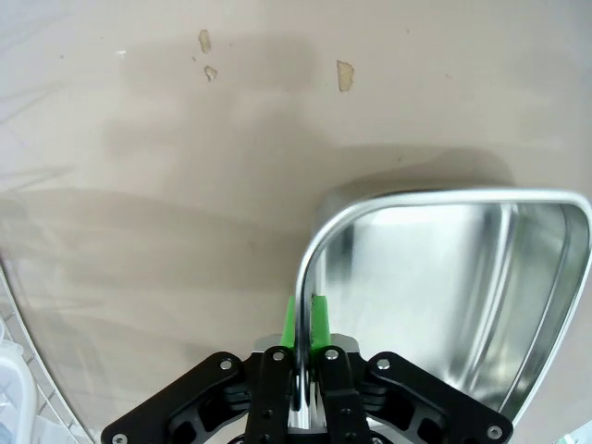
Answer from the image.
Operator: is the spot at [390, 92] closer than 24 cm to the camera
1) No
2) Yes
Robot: 2)
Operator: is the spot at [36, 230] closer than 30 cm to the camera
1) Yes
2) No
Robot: 1)
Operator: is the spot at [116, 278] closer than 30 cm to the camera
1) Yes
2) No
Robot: 1)
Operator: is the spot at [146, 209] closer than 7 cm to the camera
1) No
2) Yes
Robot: 1)
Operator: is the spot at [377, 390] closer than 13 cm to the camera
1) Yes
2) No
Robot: 1)
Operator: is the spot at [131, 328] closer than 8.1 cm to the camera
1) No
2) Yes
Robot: 1)
